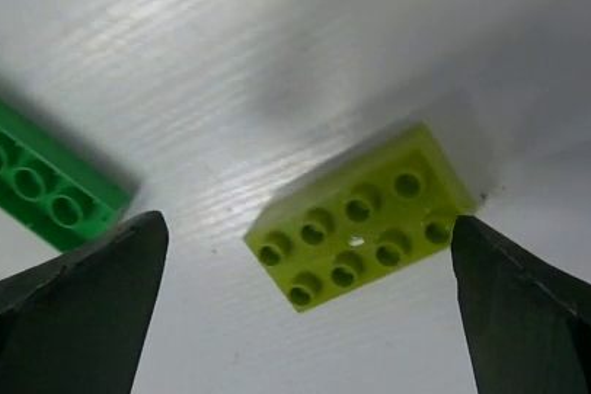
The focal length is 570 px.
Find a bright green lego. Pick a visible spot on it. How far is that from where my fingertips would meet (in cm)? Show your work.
Where the fingertips would meet: pixel (306, 229), depth ≈ 14.9 cm
Bright green lego: pixel (382, 212), depth ≈ 16.4 cm
Forward = object depth − fingertip depth = 16.4 − 14.9 = 1.5 cm
Right of the fingertips ≈ 2.1 cm
Down from the fingertips ≈ -0.3 cm
Straight-line distance = √(forward² + right² + down²) = √(1.5² + 2.1² + (-0.3)²) = 2.6 cm
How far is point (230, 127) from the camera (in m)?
0.184
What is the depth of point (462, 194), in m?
0.169
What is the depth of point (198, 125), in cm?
18.6
